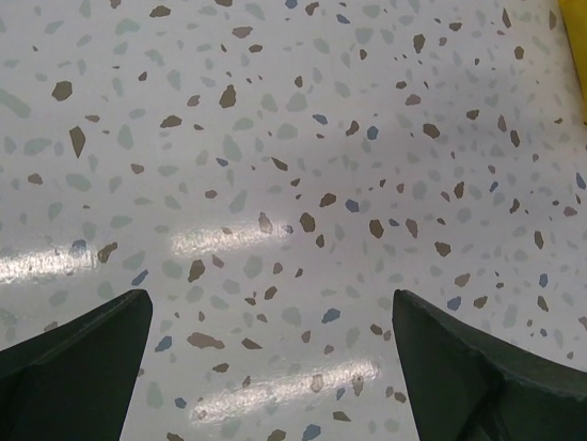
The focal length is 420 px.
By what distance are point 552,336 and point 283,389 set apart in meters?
0.31

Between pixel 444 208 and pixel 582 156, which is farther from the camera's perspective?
pixel 582 156

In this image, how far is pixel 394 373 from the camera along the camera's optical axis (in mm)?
389

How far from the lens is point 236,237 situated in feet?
1.21

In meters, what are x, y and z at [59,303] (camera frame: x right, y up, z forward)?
(-0.183, -0.065, 0.321)

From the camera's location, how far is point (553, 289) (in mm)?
459

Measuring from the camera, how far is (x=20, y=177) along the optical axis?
1.078ft

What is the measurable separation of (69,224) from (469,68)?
1.461 ft

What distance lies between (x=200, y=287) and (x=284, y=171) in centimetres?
13.1

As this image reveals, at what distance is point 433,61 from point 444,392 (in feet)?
1.45

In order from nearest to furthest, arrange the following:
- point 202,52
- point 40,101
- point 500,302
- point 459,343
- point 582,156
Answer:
point 459,343
point 40,101
point 202,52
point 500,302
point 582,156

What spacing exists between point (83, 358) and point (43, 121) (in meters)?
0.31

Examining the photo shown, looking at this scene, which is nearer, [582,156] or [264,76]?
[264,76]

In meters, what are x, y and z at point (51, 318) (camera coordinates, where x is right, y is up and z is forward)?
(-0.187, -0.076, 0.318)

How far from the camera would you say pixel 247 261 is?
368 millimetres

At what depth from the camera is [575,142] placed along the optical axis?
50.7 cm

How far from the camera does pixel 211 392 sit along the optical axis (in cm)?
34.1

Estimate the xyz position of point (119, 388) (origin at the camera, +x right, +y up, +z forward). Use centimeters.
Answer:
(-5.1, -4.9, 11.9)

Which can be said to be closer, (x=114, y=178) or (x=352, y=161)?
(x=114, y=178)

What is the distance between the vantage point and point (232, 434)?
340 millimetres

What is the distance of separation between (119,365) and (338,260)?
290 millimetres

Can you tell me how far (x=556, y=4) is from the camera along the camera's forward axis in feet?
1.76

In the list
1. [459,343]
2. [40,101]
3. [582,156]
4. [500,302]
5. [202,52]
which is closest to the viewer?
[459,343]
